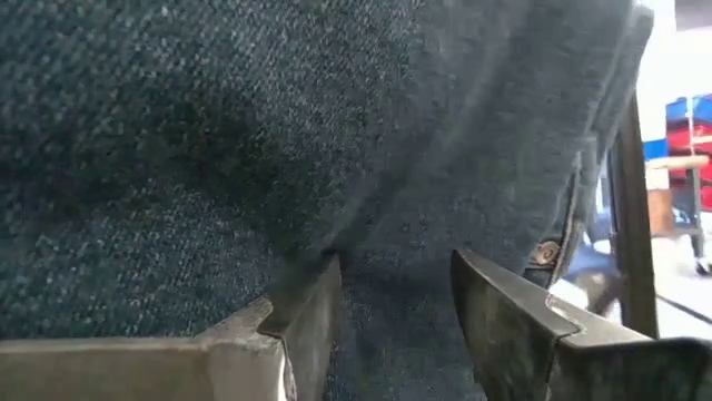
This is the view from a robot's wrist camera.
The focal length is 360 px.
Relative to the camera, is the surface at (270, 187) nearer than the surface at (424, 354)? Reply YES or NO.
YES.
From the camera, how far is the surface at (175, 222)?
87 mm.
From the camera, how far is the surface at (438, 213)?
116 mm.
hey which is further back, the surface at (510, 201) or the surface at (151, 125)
The surface at (510, 201).
